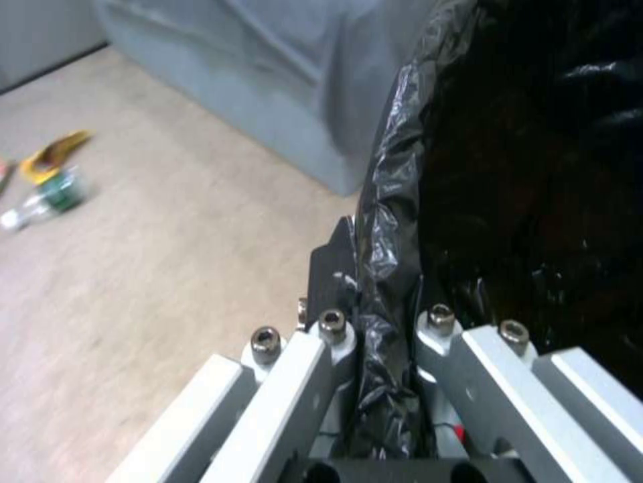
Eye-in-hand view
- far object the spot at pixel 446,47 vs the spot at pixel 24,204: spot at pixel 24,204
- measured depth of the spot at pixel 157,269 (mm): 606
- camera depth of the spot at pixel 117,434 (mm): 436
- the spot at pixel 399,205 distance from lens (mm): 110
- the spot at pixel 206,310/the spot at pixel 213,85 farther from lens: spot at pixel 213,85
